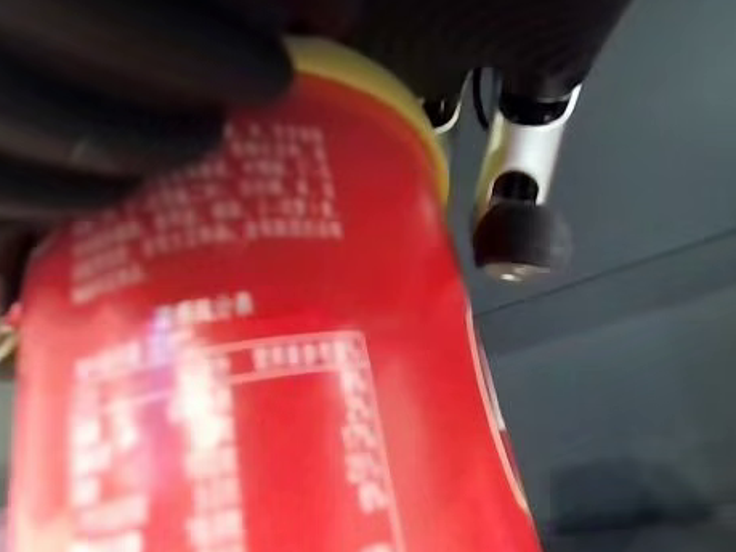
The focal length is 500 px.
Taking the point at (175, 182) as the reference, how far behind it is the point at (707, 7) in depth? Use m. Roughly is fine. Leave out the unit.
0.26

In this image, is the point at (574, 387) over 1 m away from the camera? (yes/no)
no

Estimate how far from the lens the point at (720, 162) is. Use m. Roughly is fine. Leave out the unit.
0.34

